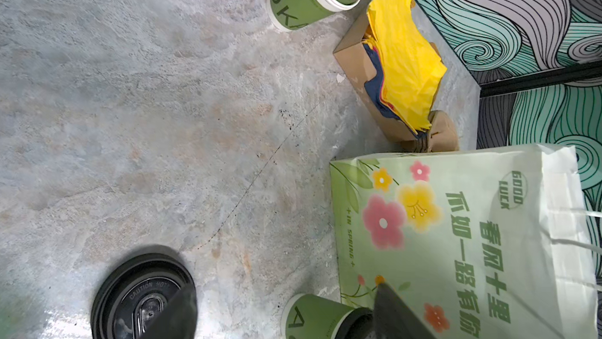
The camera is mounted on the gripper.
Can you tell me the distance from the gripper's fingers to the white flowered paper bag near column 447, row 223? 28.2 centimeters
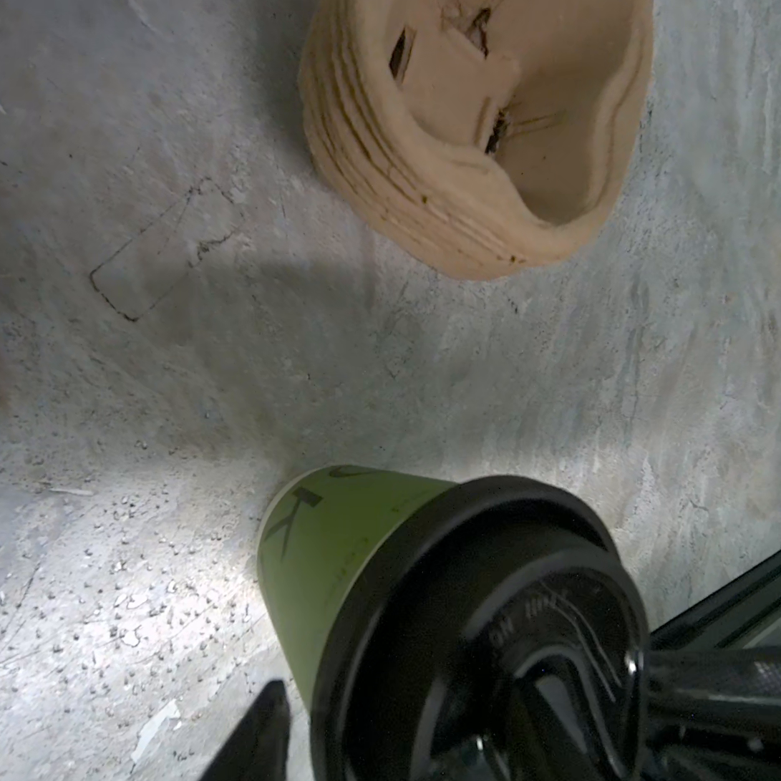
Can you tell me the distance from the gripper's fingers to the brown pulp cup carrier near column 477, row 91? 19.3 centimeters
